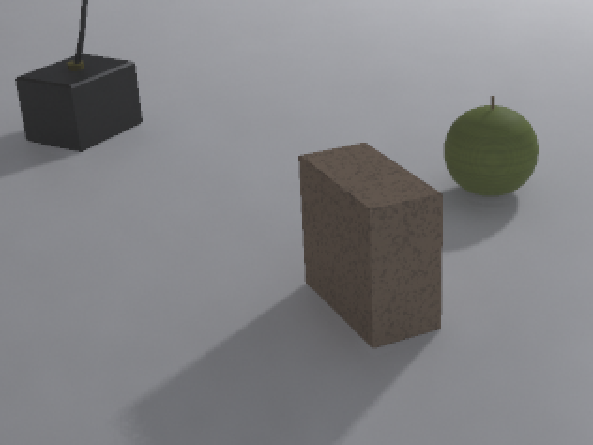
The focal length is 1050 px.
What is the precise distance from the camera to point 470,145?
755 millimetres

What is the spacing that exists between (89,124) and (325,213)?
0.354 meters

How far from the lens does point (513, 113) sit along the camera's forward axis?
766mm

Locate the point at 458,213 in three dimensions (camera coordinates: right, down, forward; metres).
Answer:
(0.119, -0.007, 0.763)

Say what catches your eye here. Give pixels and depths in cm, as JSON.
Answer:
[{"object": "box", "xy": [372, 243], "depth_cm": 57.1}]

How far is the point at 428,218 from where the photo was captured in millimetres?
581

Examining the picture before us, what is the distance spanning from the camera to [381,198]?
0.576 metres

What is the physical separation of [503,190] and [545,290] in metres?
0.132

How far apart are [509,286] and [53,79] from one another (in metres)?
0.442

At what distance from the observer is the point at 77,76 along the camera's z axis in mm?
909

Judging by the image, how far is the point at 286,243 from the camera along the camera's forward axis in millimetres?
732

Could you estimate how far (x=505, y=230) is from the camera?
2.407 feet

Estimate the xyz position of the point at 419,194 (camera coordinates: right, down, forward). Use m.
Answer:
(0.068, -0.016, 0.578)

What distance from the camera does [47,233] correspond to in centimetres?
76.5
